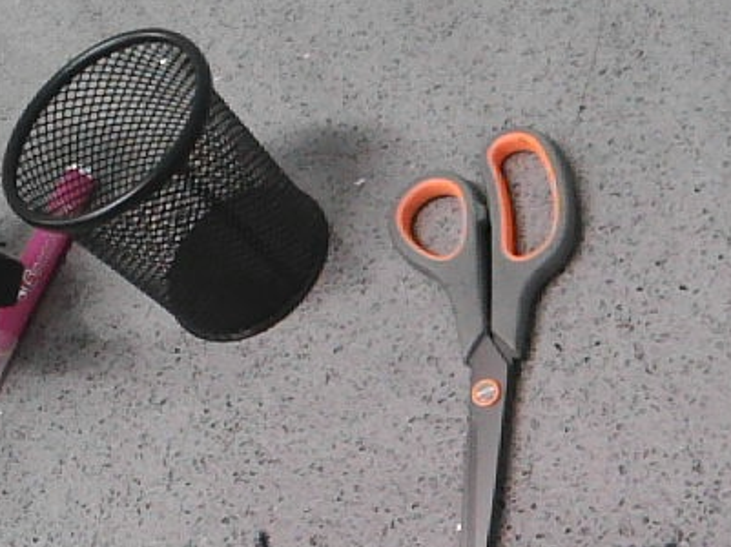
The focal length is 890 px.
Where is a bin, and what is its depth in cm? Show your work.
Position in the image: (175, 181)
Edge pixels: (119, 272), (229, 108)
Apparent span = sqrt((229 - 119)^2 + (272 - 108)^2) = 197 px
Real span: about 7.5 cm
Depth = focal length * real span / apparent span = 890 * 7.5 / 197 = 33.9 cm
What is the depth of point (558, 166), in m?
0.357
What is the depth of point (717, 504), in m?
0.286
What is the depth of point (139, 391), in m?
0.399
